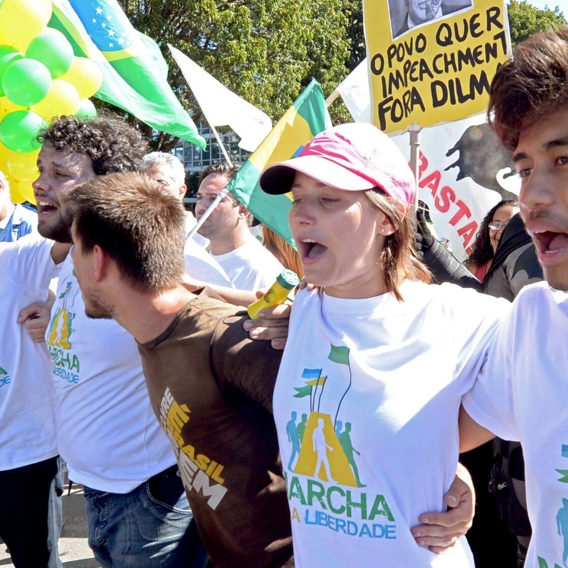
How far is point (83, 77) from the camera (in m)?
5.301
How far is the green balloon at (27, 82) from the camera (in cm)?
493.8
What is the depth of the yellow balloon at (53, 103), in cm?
508.2
